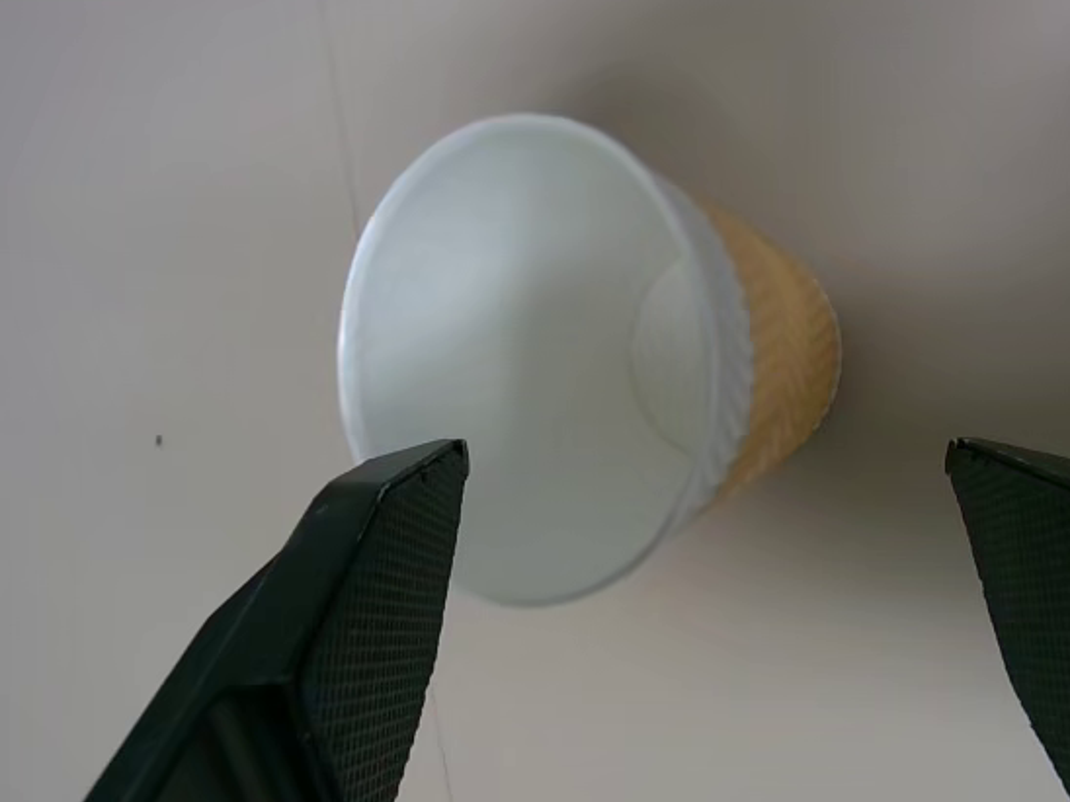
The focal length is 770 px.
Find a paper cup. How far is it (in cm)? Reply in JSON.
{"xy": [627, 354], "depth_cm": 18.5}
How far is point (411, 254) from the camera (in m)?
0.137
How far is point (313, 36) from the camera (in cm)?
25.6
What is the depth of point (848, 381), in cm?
16.7
